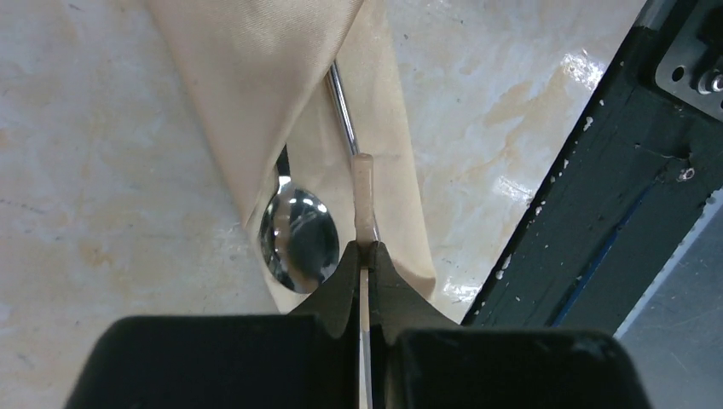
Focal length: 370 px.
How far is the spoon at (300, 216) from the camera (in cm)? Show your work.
Physical size ~ 3.4 cm
Endpoints: (261, 244), (322, 202)
Size in pixels = sqrt((322 - 261)**2 + (244 - 202)**2) = 74 px
Depth = focal length * physical size / size in pixels = 370 * 3.4 / 74 = 17.0 cm
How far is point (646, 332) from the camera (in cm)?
27.4
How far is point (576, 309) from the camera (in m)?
0.250
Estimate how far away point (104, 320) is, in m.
0.186
